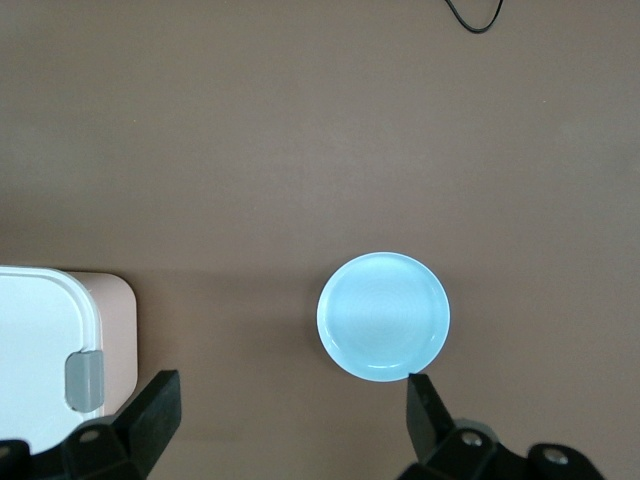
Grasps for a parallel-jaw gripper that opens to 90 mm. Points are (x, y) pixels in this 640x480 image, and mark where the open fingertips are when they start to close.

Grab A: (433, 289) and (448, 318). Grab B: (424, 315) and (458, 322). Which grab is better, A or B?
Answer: B

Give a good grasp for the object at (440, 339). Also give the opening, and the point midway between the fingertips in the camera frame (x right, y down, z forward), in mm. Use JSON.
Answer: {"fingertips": [[362, 390], [372, 349]], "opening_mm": 63, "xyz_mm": [65, 185, 558]}

